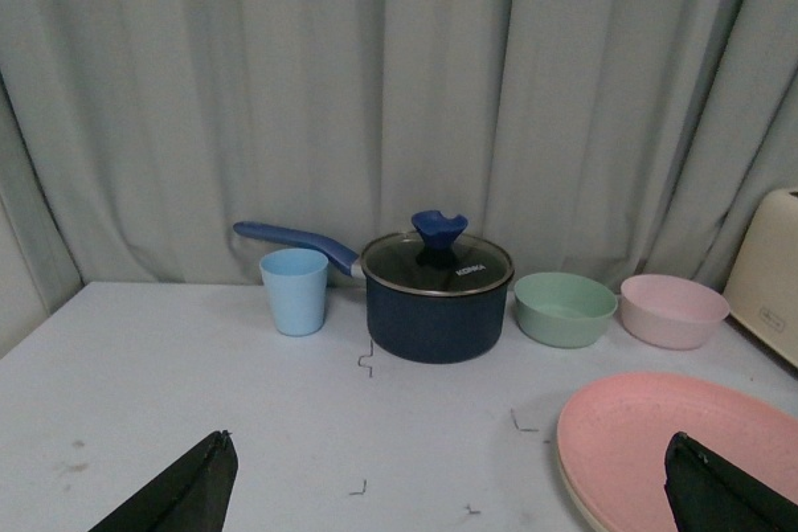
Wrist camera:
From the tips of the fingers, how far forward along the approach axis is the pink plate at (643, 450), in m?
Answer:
0.258
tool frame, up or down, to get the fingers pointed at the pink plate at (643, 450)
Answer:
down
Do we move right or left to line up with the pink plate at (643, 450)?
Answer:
right
